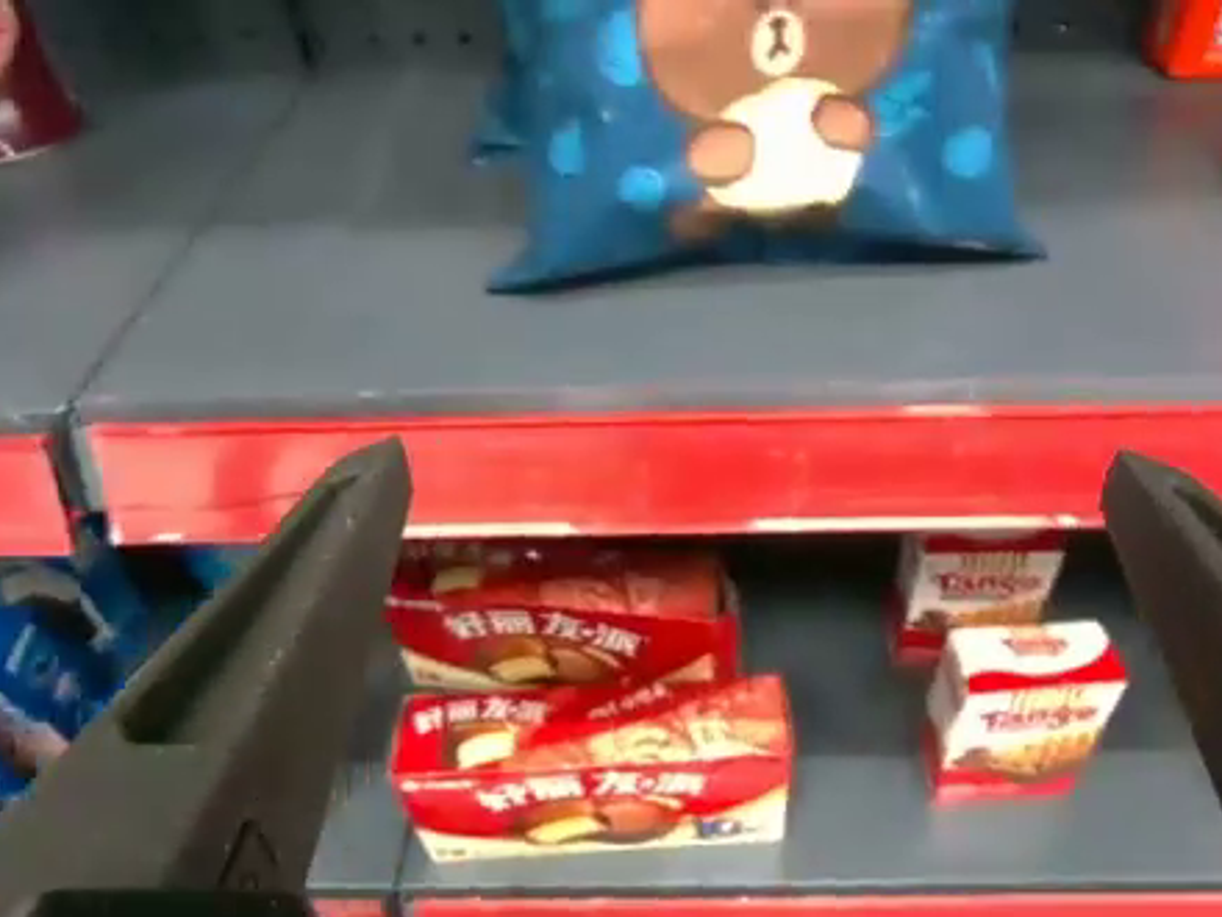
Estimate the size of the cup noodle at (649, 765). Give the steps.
True span ~ 23.3 cm
Opposite edges: (395, 780), (789, 758)
Apparent span = sqrt((789 - 395)**2 + (780 - 758)**2) = 395 px
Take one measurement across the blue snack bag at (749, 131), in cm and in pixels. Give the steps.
True span ~ 16.3 cm
Opposite edges: (528, 146), (1004, 114)
Apparent span = sqrt((1004 - 528)**2 + (146 - 114)**2) = 477 px
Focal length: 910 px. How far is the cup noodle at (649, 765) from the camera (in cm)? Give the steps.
Depth = focal length * true span / apparent span = 910 * 23.3 / 395 = 53.7 cm
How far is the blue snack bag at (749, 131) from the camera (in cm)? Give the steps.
Depth = focal length * true span / apparent span = 910 * 16.3 / 477 = 31.1 cm
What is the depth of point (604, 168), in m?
0.293
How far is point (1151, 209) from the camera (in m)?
0.371
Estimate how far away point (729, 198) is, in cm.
29.8
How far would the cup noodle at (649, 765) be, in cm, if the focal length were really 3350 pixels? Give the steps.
Depth = focal length * true span / apparent span = 3350 * 23.3 / 395 = 197.6 cm
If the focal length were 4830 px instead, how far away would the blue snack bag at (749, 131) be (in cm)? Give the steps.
Depth = focal length * true span / apparent span = 4830 * 16.3 / 477 = 165.1 cm
